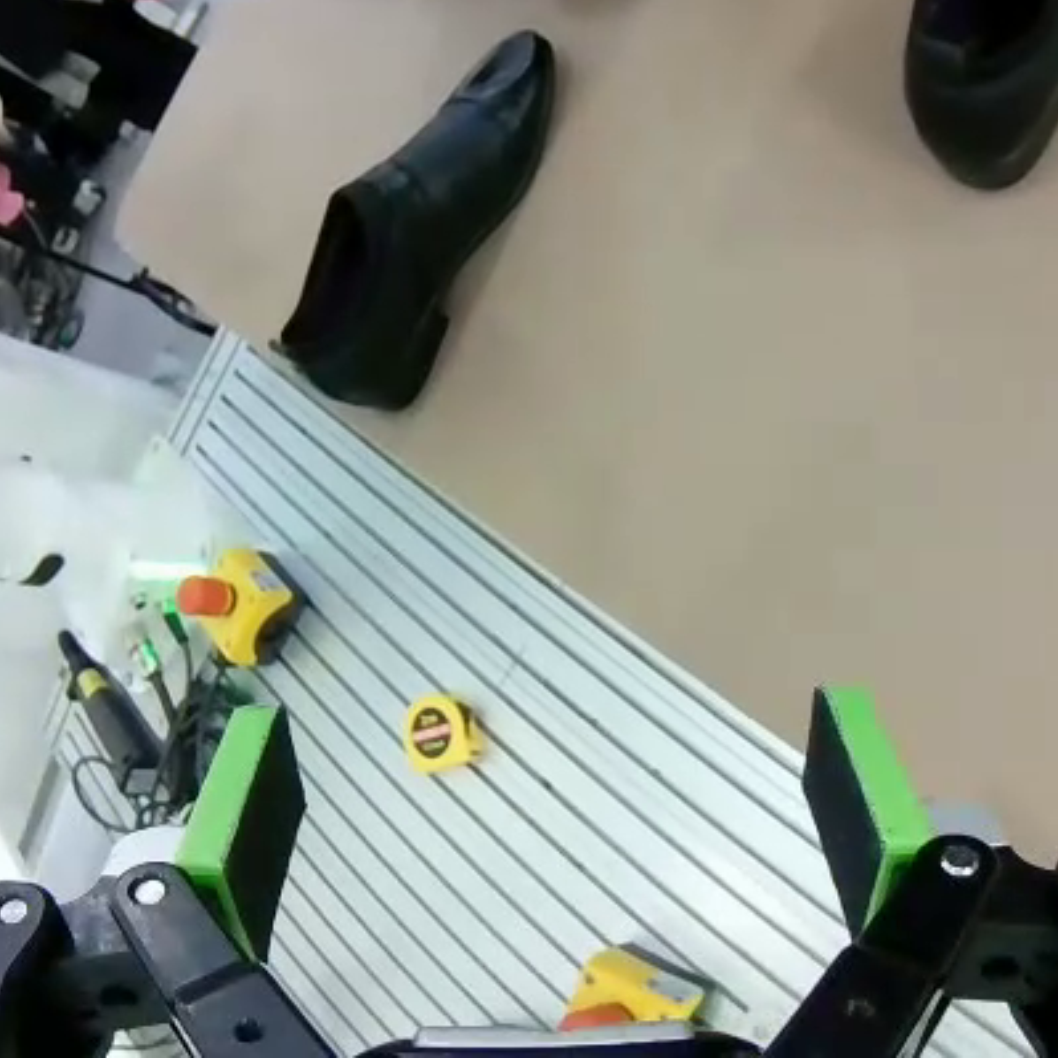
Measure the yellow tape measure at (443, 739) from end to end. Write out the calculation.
True size ~ 5.9 cm
Endpoints: (434, 696), (450, 771)
Size in pixels = sqrt((450 - 434)**2 + (771 - 696)**2) = 77 px
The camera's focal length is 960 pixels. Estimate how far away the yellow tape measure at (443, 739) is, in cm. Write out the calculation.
Distance from the camera = focal length * true size / size in pixels = 960 * 5.9 / 77 = 73.6 cm
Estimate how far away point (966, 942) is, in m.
0.08
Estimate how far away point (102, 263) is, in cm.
283.8
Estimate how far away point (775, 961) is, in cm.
54.4
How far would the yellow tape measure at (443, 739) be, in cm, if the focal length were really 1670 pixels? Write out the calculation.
Distance from the camera = focal length * true size / size in pixels = 1670 * 5.9 / 77 = 128.0 cm
